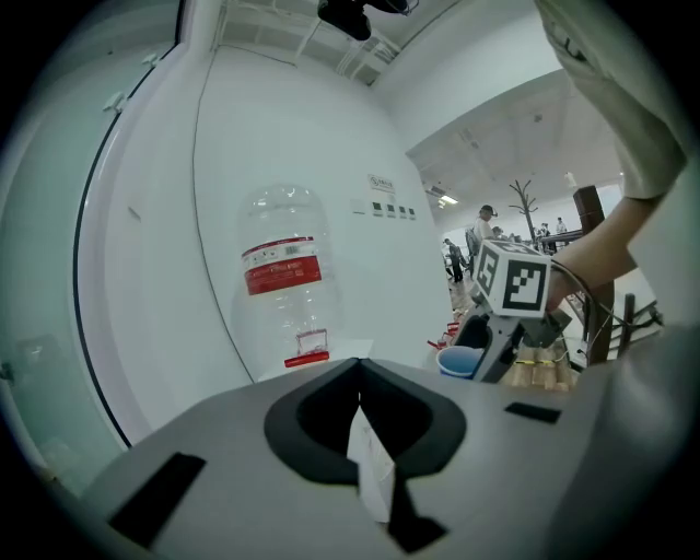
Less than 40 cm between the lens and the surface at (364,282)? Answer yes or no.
no
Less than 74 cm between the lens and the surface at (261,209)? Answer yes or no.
yes
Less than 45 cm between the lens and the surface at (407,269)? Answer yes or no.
no
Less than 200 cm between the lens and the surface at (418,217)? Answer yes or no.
yes
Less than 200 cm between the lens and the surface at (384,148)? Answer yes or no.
yes
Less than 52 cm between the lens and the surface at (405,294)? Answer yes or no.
no
